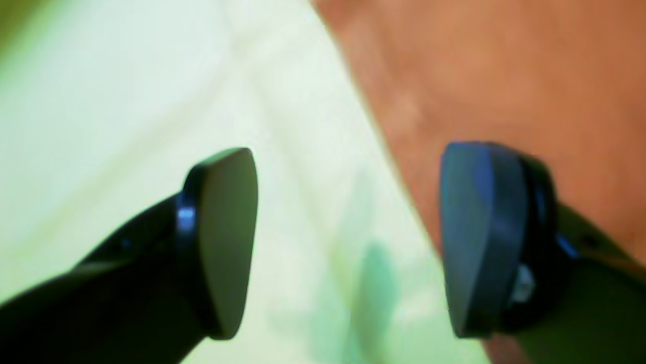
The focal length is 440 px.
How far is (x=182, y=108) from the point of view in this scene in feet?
0.964

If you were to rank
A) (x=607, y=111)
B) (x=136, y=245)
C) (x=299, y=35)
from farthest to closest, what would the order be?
(x=299, y=35) → (x=607, y=111) → (x=136, y=245)

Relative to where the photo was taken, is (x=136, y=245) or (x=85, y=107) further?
(x=85, y=107)

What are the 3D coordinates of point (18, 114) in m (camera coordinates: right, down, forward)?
(-0.263, -0.058, 0.404)

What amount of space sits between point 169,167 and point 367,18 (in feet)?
0.507

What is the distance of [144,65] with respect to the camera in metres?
0.324

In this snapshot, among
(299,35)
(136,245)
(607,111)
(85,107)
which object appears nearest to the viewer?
(136,245)

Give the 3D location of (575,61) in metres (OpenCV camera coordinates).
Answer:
(0.103, -0.049, 0.171)

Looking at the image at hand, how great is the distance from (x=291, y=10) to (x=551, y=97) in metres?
0.154

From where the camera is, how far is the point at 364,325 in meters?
0.204

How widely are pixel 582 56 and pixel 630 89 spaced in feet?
0.075

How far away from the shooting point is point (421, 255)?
0.637ft

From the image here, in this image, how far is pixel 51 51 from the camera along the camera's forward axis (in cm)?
39.5

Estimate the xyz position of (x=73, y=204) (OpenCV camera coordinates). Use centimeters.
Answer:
(-18.2, 1.7, 33.7)

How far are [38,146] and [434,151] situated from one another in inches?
13.20

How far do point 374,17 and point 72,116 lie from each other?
10.23 inches

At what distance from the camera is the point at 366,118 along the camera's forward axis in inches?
8.67

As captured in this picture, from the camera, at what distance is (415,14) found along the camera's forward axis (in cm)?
21.5

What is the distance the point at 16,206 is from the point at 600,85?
42.1 centimetres

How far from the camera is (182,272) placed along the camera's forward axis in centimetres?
8.3

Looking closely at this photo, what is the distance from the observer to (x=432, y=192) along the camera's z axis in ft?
0.641

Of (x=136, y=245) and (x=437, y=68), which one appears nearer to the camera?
(x=136, y=245)
